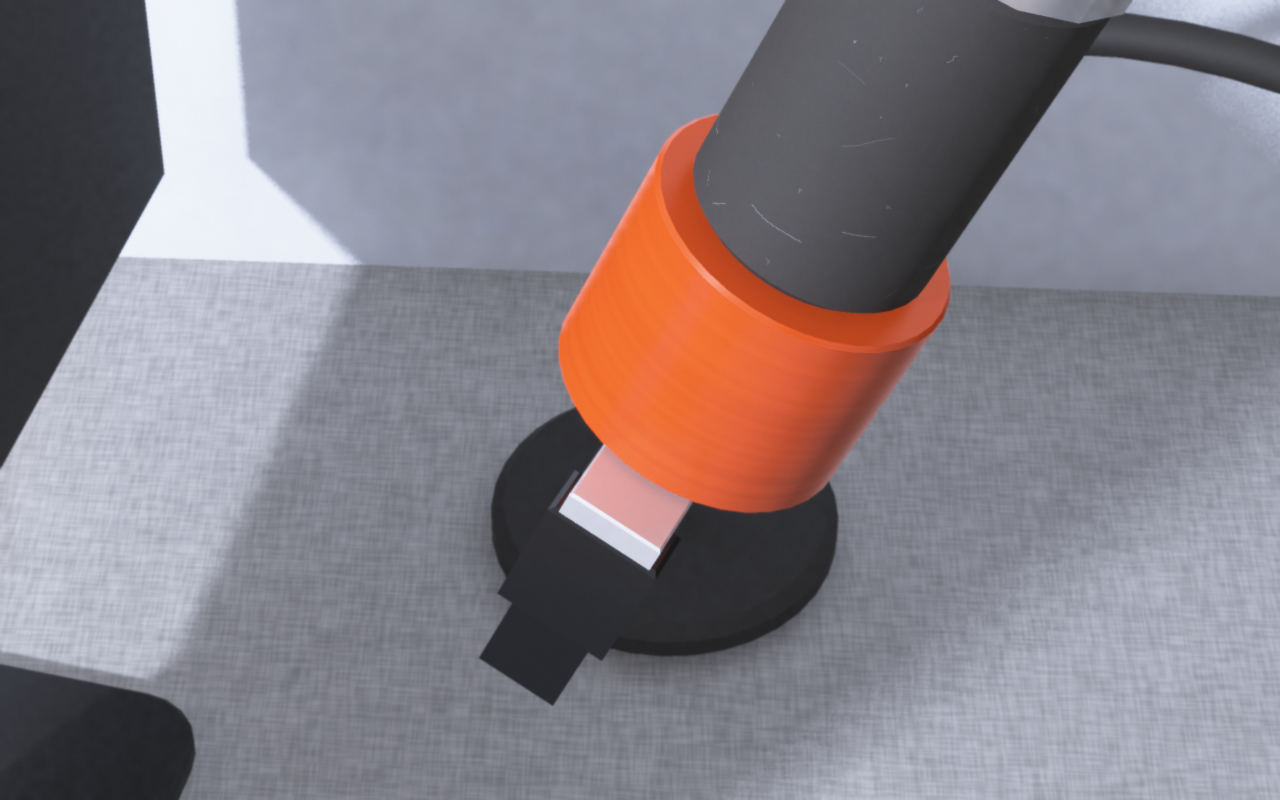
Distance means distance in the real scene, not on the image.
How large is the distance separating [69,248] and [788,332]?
576 mm

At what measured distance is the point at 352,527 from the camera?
1.09 metres

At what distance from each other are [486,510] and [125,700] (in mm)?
168

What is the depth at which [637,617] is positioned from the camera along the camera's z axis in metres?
1.04

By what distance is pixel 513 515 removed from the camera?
1.07 metres

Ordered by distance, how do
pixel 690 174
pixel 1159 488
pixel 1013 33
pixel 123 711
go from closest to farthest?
1. pixel 1013 33
2. pixel 690 174
3. pixel 123 711
4. pixel 1159 488

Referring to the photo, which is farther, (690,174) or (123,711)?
(123,711)

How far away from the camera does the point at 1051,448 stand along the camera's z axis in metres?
1.13

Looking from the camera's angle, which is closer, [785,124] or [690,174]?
[785,124]

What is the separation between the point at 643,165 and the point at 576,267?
0.06m

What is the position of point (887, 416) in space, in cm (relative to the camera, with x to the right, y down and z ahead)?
(10.2, 0.7, 114.5)

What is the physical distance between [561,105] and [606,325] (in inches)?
25.06

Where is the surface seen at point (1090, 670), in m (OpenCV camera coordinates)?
(0.170, 0.102, 1.049)

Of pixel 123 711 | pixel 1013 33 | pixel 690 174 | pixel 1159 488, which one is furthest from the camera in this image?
pixel 1159 488

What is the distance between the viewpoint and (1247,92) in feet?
3.71

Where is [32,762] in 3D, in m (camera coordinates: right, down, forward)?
(-0.216, 0.129, 0.989)

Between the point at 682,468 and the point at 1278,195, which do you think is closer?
the point at 682,468

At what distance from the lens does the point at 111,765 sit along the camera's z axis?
3.244 feet

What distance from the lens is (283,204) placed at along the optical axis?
118.0 cm

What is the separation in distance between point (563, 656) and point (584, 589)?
32mm

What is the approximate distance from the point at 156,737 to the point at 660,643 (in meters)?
0.19

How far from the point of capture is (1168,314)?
47.07 inches

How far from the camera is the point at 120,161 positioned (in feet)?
3.45
